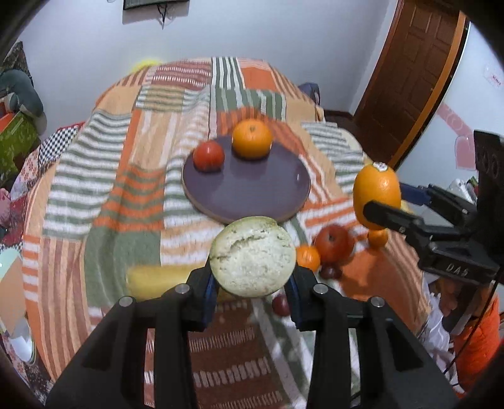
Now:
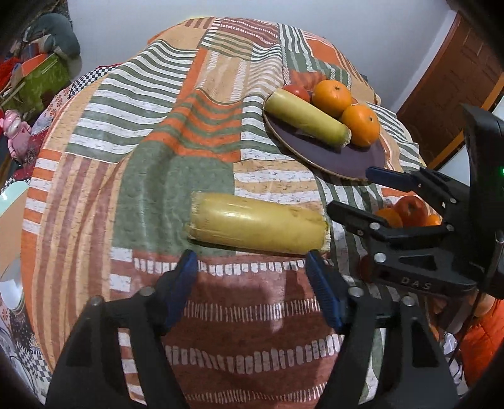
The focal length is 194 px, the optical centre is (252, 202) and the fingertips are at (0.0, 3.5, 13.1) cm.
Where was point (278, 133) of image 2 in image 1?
[194, 194]
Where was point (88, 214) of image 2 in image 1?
[68, 284]
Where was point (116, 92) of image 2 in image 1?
[68, 178]
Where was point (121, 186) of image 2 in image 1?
[84, 264]
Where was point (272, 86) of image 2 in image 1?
[195, 141]
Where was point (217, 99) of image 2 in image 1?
[148, 167]
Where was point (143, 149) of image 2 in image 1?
[94, 234]
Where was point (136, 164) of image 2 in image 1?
[90, 247]
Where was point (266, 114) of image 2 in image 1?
[184, 177]
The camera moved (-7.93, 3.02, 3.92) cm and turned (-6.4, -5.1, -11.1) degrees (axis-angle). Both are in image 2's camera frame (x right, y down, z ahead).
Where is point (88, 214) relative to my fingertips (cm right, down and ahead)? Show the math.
In image 1: (68, 284)
Lens distortion: too large to triangulate
Estimated depth ≈ 12.2 cm
Right of the camera ≈ -14.1 cm
Down from the camera ≈ 1.0 cm
From the fingertips = (right, down, depth) − fingertips = (-14.1, 1.0, 12.2) − (0.0, 3.5, 13.1) = (-14.1, -2.5, -0.9) cm
Between the fingers? no
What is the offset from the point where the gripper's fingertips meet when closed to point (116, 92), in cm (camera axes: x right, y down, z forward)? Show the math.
In image 1: (68, 178)
Lens distortion: too large to triangulate
Estimated depth ≈ 17.9 cm
Right of the camera ≈ -18.2 cm
Down from the camera ≈ -14.7 cm
From the fingertips = (right, down, depth) − fingertips = (-18.2, -14.7, 17.9) − (0.0, 3.5, 13.1) = (-18.2, -18.2, 4.8) cm
Between the fingers? no
